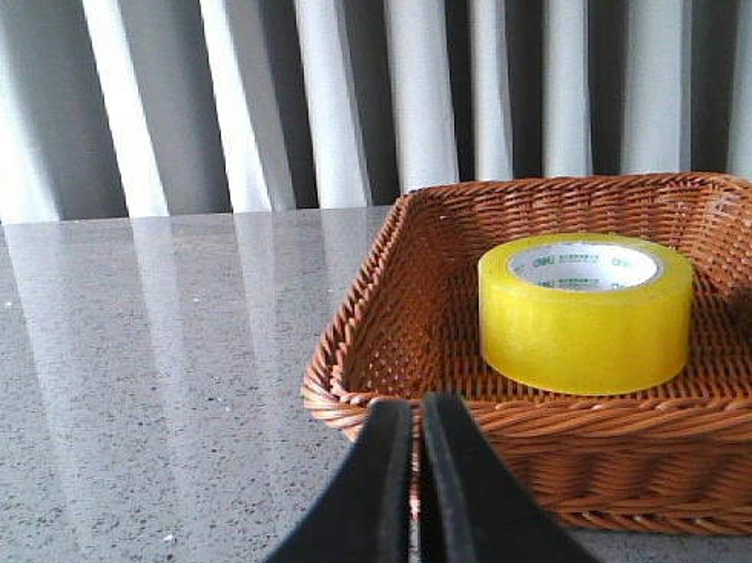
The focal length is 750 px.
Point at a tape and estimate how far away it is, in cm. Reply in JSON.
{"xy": [585, 312], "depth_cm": 35.1}
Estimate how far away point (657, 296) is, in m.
0.353
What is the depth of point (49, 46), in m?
0.784
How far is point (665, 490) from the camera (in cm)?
27.9
